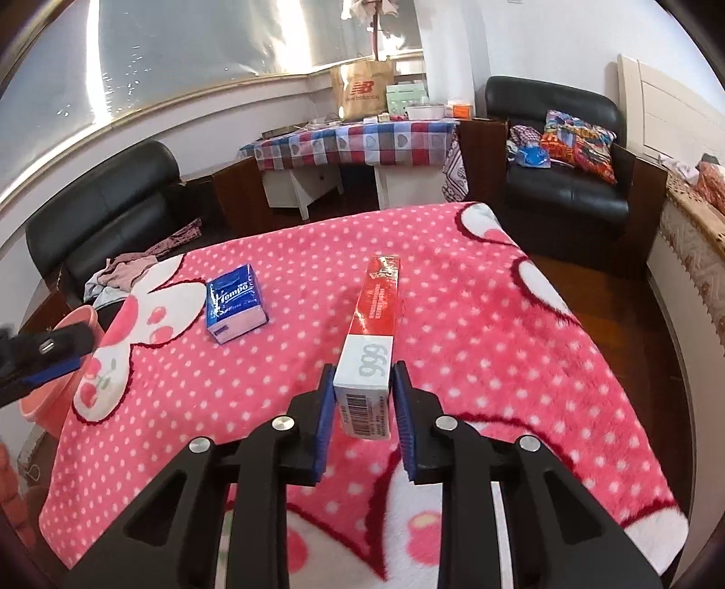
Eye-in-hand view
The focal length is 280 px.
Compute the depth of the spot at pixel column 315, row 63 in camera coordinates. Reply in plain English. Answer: The spot at pixel column 315, row 63 lies at roughly 152.8 centimeters from the camera.
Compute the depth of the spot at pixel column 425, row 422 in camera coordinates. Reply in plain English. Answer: The spot at pixel column 425, row 422 lies at roughly 8.1 centimeters from the camera.
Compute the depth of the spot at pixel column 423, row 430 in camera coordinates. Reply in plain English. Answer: The spot at pixel column 423, row 430 lies at roughly 7.7 centimeters from the camera.
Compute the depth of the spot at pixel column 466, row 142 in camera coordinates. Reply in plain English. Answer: The spot at pixel column 466, row 142 lies at roughly 87.5 centimeters from the camera.
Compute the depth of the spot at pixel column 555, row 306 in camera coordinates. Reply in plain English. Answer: The spot at pixel column 555, row 306 lies at roughly 18.3 centimeters from the camera.
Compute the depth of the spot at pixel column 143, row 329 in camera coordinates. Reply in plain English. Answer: The spot at pixel column 143, row 329 lies at roughly 25.2 centimeters from the camera.
